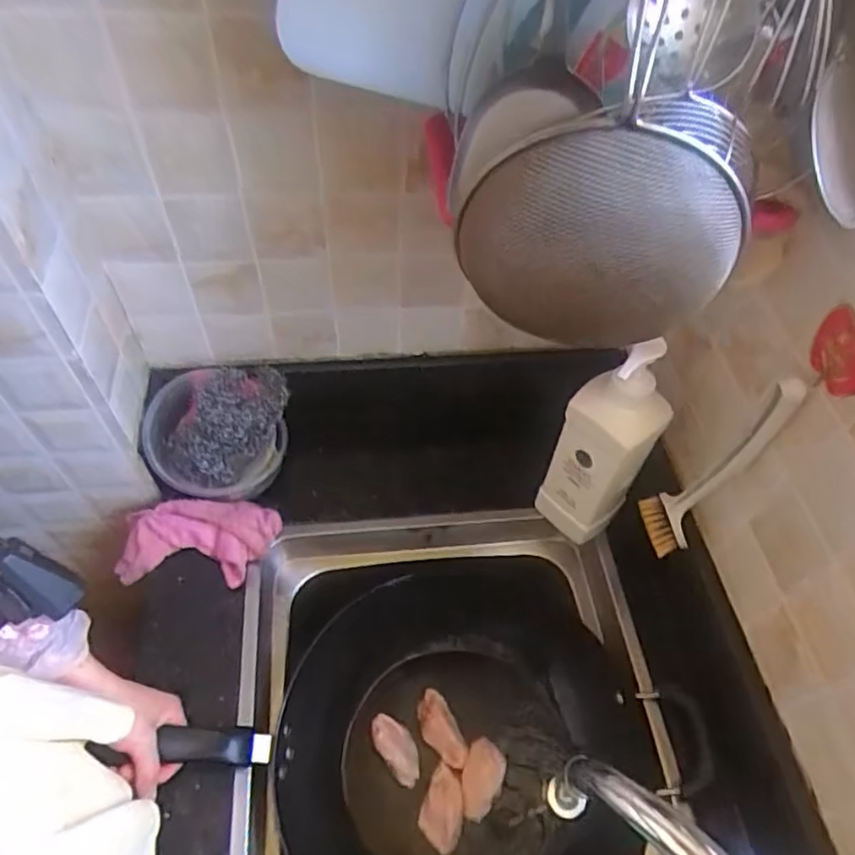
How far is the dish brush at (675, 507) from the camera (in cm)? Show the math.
Opposite edges: (646, 532), (809, 391)
True span across the line of sight ≈ 19.1 cm
Span in the image = √((809 - 646)² + (532 - 391)²) = 216 px
Focal length ≈ 620 px
Depth = focal length × true span / span in the image = 620 × 19.1 / 216 = 54.8 cm
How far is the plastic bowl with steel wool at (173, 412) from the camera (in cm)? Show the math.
Opposite edges: (138, 434), (288, 434)
True span across the line of sight ≈ 17.0 cm
Span in the image = 288 - 138 = 150 px
Depth = focal length × true span / span in the image = 620 × 17.0 / 150 = 70.3 cm
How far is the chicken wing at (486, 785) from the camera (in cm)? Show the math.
Opposite edges: (492, 741), (471, 820)
True span across the line of sight ≈ 8.6 cm
Span in the image = √((492 - 471)² + (820 - 741)²) = 82 px
Depth = focal length × true span / span in the image = 620 × 8.6 / 82 = 65.0 cm
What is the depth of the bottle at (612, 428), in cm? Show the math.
Opposite edges: (662, 337), (554, 525)
True span across the line of sight ≈ 22.3 cm
Span in the image = √((662 - 554)² + (525 - 337)²) = 217 px
Depth = focal length × true span / span in the image = 620 × 22.3 / 217 = 63.7 cm
